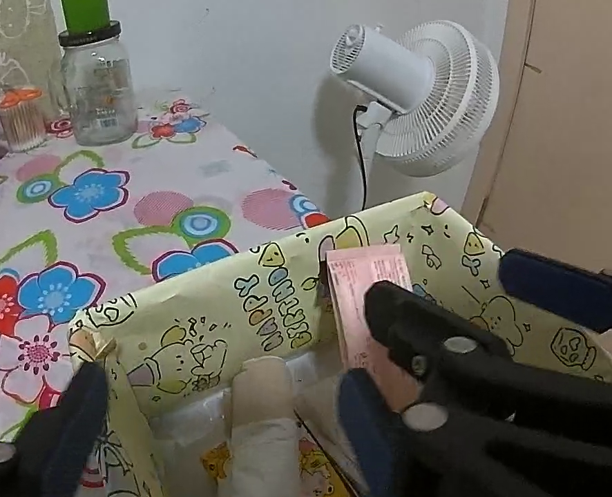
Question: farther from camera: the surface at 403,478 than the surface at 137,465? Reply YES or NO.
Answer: NO

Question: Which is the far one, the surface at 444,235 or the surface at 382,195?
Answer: the surface at 382,195

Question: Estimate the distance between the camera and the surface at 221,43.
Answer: about 609 mm

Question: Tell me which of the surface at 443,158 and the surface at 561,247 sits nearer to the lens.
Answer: the surface at 443,158

